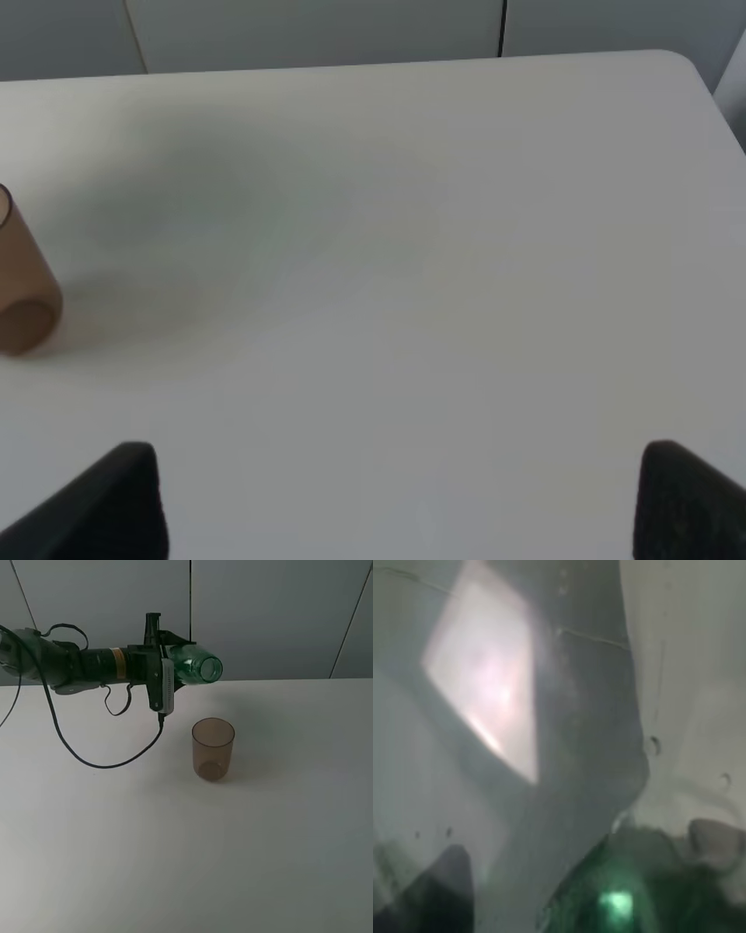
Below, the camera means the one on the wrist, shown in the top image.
**Question:** Which way to the cup at pixel (20,292) from the tool tip, left or right? Format: JSON
**Answer:** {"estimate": "left"}

**Question:** Along the approach direction, how far is the cup at pixel (20,292) past the fingertips, in inches? Format: JSON
**Answer:** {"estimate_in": 10.1}

